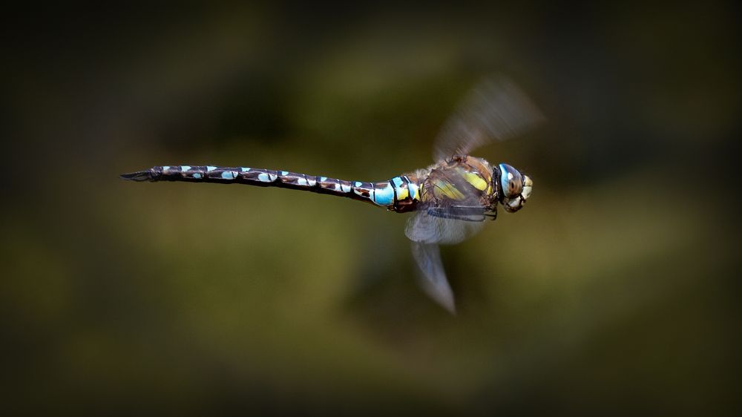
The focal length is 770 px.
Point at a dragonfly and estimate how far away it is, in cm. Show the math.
Position in the image: (421, 190)
Endpoints: (124, 178), (527, 175)
Apparent size = √((527 - 124)² + (178 - 175)²) = 403 px
Real size ≈ 6.2 cm
Depth = focal length · real size / apparent size = 770 · 6.2 / 403 = 11.8 cm
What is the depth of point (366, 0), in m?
0.161
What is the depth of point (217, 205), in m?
0.159
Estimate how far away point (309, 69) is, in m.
0.162
